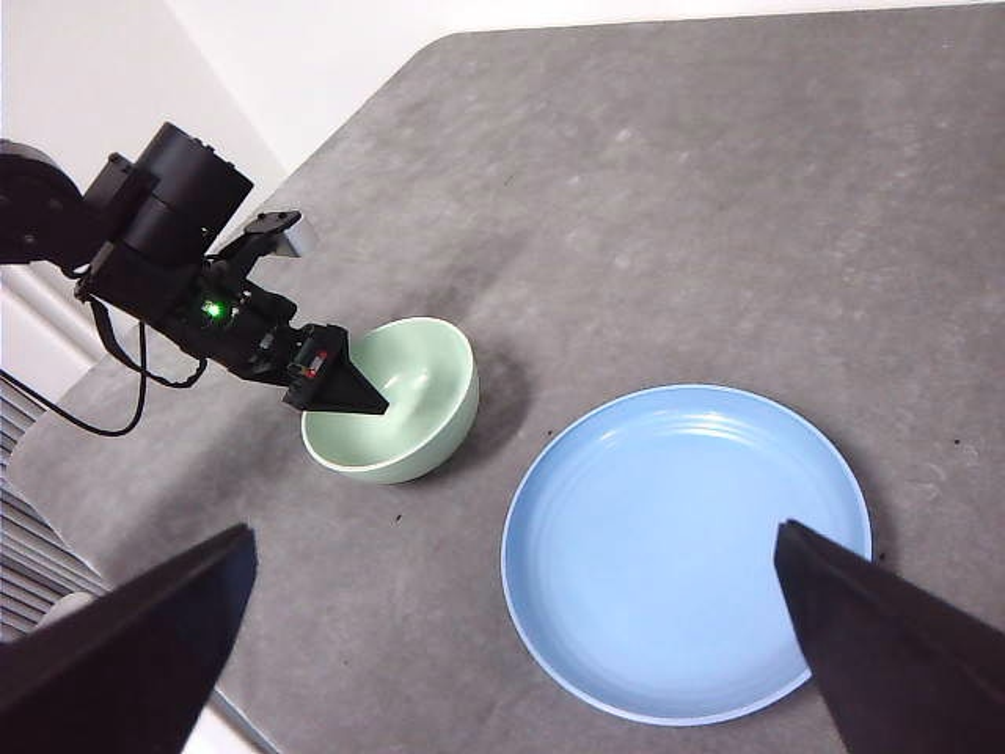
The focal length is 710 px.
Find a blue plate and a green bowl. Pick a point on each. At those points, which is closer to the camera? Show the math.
Blue plate: pixel (644, 596), depth: about 39.2 cm
Green bowl: pixel (416, 360), depth: about 56.1 cm
Comparison: 39.2 < 56.1
Answer: blue plate
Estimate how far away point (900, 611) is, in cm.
8.9
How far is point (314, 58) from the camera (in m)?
1.10
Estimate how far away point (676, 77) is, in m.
0.72
